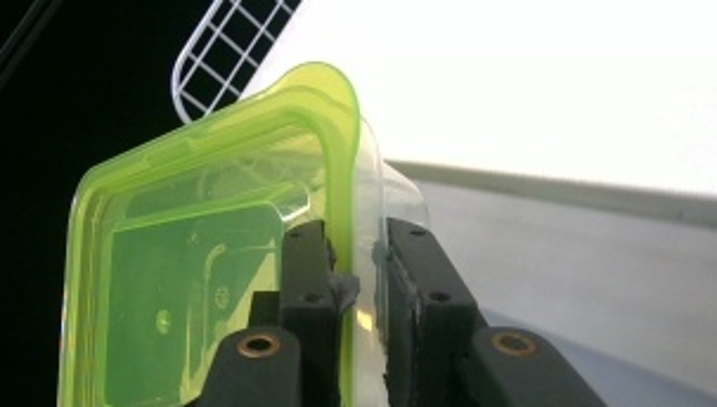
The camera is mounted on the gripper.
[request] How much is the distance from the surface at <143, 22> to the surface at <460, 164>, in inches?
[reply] About 44.1 in
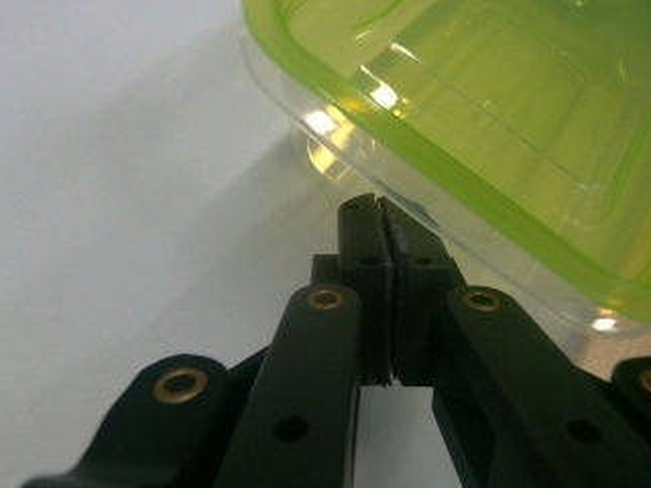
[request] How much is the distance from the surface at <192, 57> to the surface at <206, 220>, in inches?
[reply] About 2.3 in
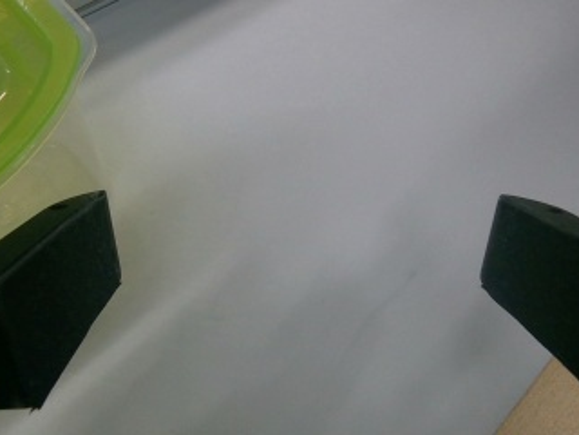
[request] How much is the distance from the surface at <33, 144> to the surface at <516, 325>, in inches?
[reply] About 5.7 in
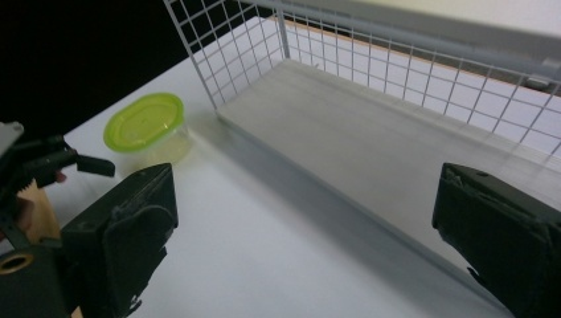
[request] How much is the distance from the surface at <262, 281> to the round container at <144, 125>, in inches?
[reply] About 9.1 in
